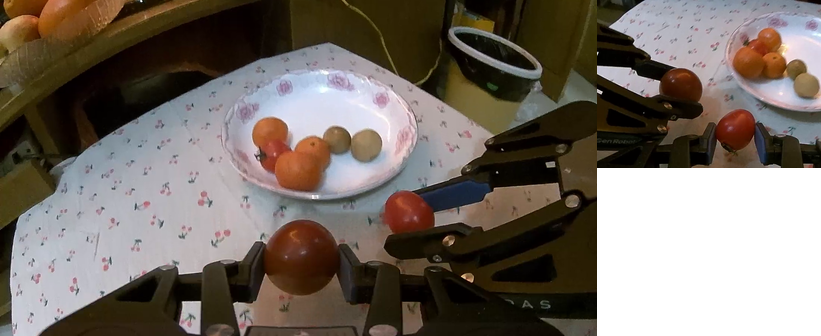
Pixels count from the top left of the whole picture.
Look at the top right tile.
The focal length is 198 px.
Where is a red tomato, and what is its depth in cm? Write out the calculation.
Location: (735, 128)
Endpoints: (719, 142), (754, 118)
Size in pixels = sqrt((754 - 719)^2 + (142 - 118)^2) = 42 px
Real size ≈ 3.1 cm
Depth = focal length * real size / size in pixels = 198 * 3.1 / 42 = 14.6 cm
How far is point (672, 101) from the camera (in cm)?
14.7
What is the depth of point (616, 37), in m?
0.15
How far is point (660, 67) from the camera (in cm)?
17.7
